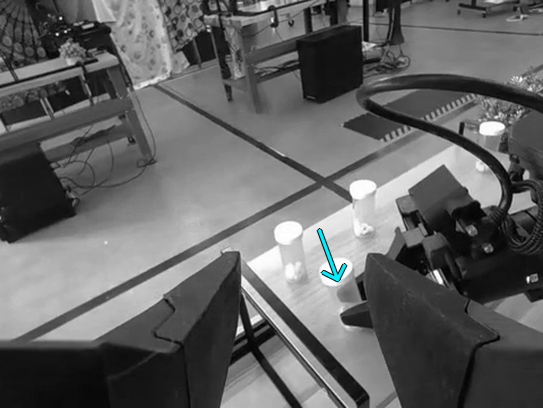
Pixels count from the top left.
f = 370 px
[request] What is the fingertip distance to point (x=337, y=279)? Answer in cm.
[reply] 18.3 cm
